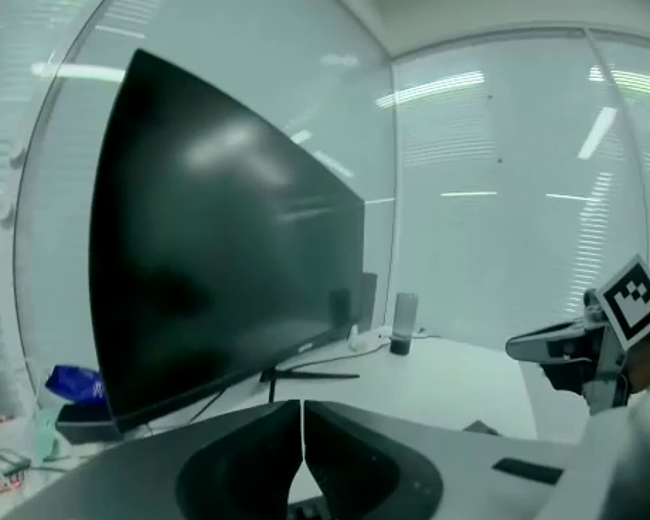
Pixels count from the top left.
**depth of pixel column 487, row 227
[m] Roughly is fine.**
0.84 m

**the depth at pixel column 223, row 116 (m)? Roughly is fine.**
0.22 m

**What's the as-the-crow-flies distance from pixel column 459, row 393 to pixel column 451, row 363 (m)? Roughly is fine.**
0.19 m

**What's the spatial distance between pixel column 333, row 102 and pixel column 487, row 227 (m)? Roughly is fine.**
0.80 m

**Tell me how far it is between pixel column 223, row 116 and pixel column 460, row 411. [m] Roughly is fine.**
0.64 m

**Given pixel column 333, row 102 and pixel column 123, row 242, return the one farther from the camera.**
pixel column 333, row 102

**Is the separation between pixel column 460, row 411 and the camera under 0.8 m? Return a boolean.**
true

